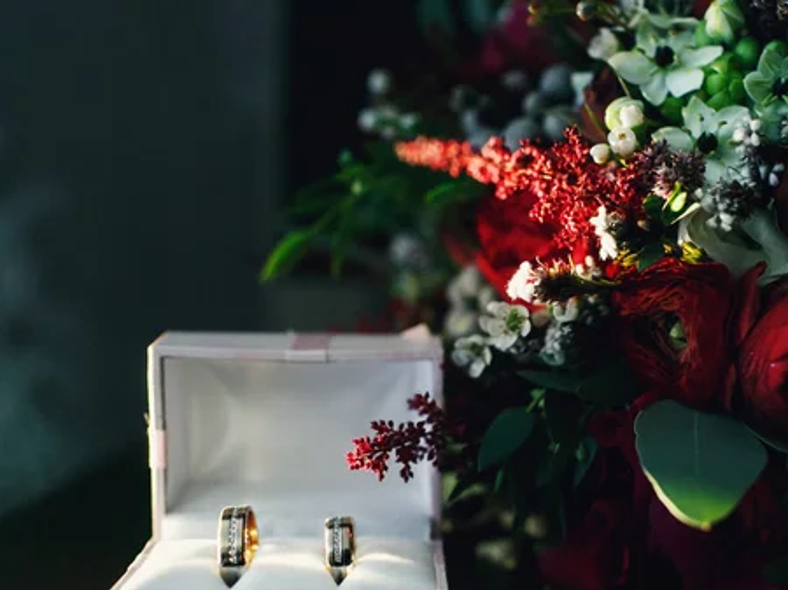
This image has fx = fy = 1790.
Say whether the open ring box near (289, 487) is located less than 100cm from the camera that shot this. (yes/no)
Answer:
Yes.
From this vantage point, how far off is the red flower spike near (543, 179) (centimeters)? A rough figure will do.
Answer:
It's roughly 49cm from the lens.
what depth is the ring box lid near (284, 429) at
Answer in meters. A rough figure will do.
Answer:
0.55m or so.
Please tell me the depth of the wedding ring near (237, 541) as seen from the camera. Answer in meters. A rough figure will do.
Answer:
0.49m, roughly.
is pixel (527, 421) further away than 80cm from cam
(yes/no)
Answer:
No.
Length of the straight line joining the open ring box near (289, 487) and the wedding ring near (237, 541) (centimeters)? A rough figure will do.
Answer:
6cm
